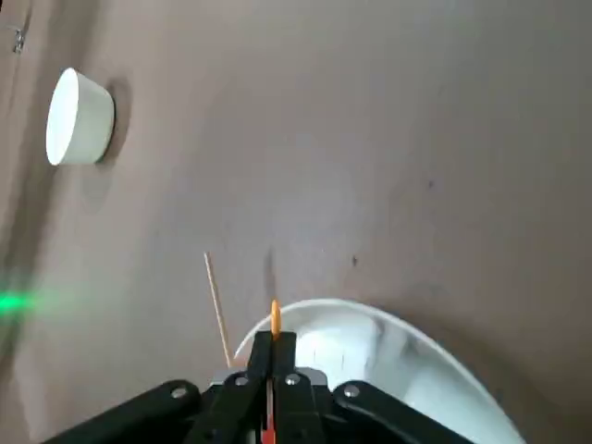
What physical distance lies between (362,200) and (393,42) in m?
0.09

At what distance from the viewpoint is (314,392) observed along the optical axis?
10.4cm

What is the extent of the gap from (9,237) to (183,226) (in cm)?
69.0

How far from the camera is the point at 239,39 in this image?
28.7 cm

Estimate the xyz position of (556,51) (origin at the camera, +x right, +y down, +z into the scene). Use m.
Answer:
(0.104, -0.069, 0.143)

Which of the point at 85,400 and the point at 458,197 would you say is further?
the point at 85,400

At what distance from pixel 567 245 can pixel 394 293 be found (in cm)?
7.4

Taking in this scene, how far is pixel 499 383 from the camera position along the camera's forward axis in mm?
144

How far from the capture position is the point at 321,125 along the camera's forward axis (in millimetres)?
221

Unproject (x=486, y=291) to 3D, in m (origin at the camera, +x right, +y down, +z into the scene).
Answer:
(0.080, 0.029, 0.151)

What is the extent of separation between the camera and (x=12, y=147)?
2.762ft

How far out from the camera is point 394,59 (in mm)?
192

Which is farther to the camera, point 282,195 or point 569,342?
point 282,195

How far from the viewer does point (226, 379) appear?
0.360 feet

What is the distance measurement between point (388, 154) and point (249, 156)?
4.42 inches

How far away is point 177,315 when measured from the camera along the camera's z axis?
0.30 metres

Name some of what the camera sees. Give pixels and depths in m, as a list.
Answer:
- oil brush [274,316]: 0.154 m

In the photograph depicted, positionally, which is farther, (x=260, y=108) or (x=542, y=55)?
(x=260, y=108)
